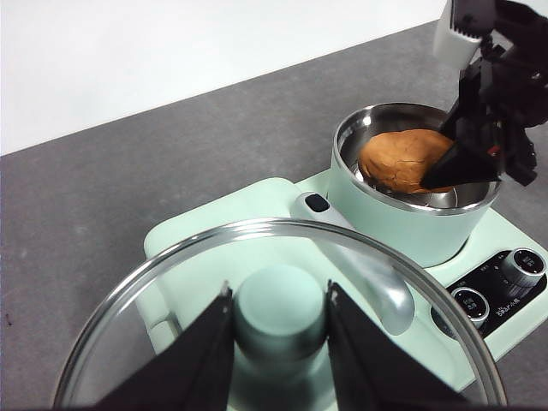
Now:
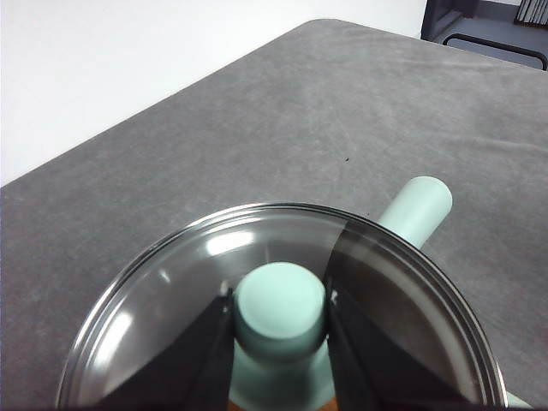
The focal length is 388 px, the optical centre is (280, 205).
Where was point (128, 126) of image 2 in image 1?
[310, 65]
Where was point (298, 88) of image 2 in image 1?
[435, 63]
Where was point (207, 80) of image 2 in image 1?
[367, 45]
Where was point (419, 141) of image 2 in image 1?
hidden
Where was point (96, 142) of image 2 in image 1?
[289, 71]
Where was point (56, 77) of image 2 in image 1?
[283, 22]
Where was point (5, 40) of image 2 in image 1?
out of view
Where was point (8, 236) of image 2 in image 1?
[240, 111]
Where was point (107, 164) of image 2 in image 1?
[296, 85]
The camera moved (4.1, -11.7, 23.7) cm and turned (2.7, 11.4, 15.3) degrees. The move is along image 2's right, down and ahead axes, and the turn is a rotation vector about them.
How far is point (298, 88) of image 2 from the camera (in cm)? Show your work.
Match in image 1: (435, 63)
Lens distortion: small
With the camera's turn undone = (435, 63) rotated by (-2.7, -11.4, -15.3) degrees = (313, 66)
Parallax in y = 66 − 88 = -22 px
Pixels from centre = 66 − 205 = -139 px
Depth = (focal length × move down − pixels from centre × move ahead) ÷ parallax = (388 × (-11.7) − (-139) × 23.7) ÷ (-22) = (-4539.6 − (-3294.3)) ÷ (-22) = -1245.3 ÷ (-22) = 56.6 cm
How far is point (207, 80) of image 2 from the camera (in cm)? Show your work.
Match in image 1: (367, 45)
Lens distortion: small
With the camera's turn undone = (367, 45) rotated by (-2.7, -11.4, -15.3) degrees = (247, 61)
Parallax in x = 247 − 207 = 40 px
Pixels from centre = 247 − 280 = -33 px
Depth = (focal length × move right − pixels from centre × move ahead) ÷ parallax = (388 × 4.1 − (-33) × 23.7) ÷ 40 = (1590.8 − (-782.1)) ÷ 40 = 2372.9 ÷ 40 = 59.3 cm
